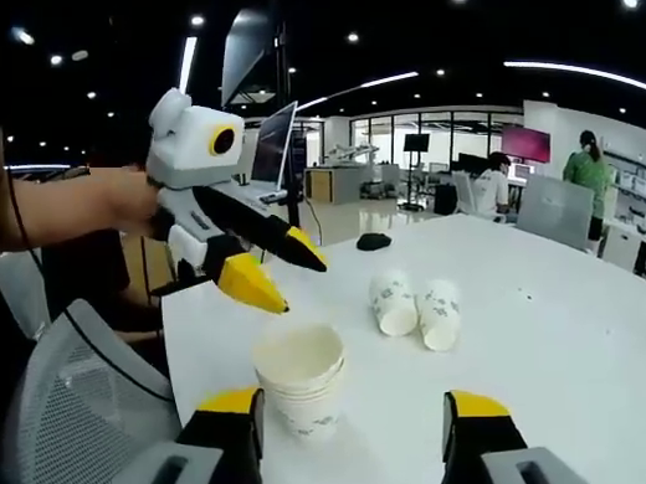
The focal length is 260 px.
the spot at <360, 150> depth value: 17.1 ft
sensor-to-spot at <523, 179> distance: 7.3 ft
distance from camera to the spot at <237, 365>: 1.0 ft
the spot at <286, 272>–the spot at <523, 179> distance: 9.6 ft
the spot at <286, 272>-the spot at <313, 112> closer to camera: the spot at <286, 272>
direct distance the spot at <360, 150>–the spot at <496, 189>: 12.0 ft
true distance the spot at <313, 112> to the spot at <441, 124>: 9.4 ft
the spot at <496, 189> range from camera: 6.3 ft
